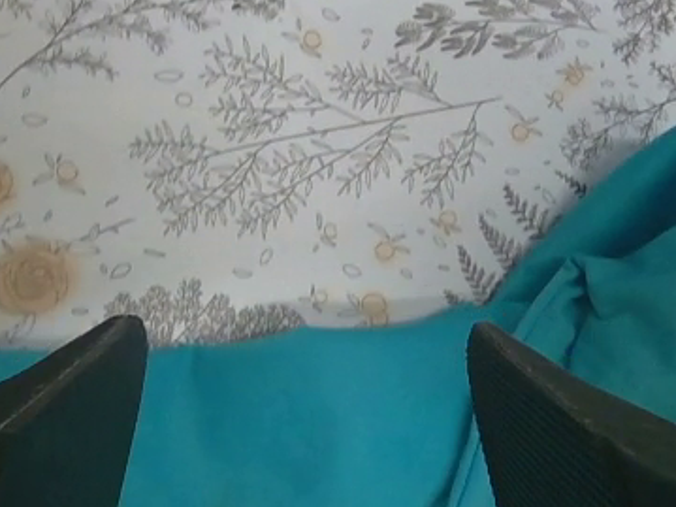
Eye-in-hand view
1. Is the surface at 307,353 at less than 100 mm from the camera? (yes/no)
No
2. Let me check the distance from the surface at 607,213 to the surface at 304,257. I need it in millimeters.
About 140 mm, straight-line.
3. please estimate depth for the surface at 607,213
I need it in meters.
Roughly 0.34 m from the viewpoint.
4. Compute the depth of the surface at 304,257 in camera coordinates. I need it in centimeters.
31 cm.
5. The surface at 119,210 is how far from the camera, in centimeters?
29 cm from the camera.
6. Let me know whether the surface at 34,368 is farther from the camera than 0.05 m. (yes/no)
Yes
